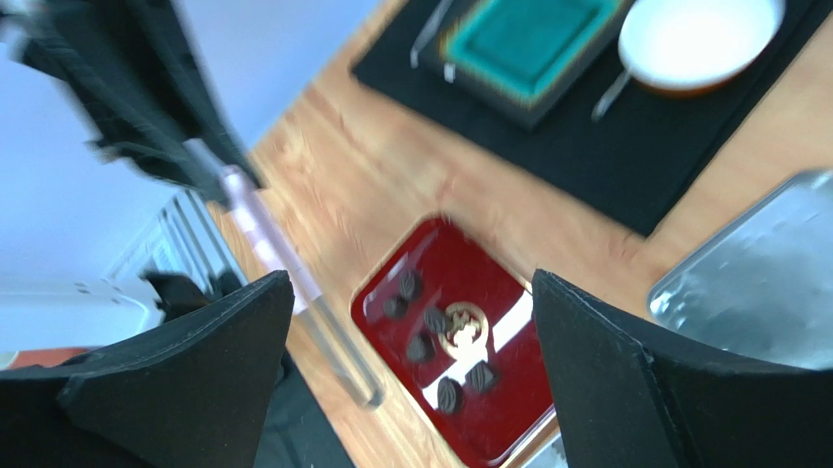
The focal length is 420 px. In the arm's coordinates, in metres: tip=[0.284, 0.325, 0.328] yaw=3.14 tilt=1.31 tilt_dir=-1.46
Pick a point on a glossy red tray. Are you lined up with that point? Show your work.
Glossy red tray: at (487, 431)
Going straight down, the gripper lands at: (539, 362)
Offset right in the picture ≈ -0.056 m
Offset up in the picture ≈ -0.061 m
Picture right, in the arm's axes = (cos(yaw), sin(yaw)) = (cos(3.14), sin(3.14)) = (-1.000, 0.002)
Picture up, in the arm's axes = (-sin(yaw), cos(yaw)) = (-0.002, -1.000)
Move = offset right × picture right + offset up × picture up = -0.056 × (-1.000, 0.002) + (-0.061) × (-0.002, -1.000) = (0.056, 0.061) m
New position = tip + move = (0.284, 0.325) + (0.056, 0.061) = (0.340, 0.386) m
Length of the move = √(0.056² + 0.061²) = 0.083 m
Lined up (within 0.02 m)? 0.083 ≥ 0.02, so no
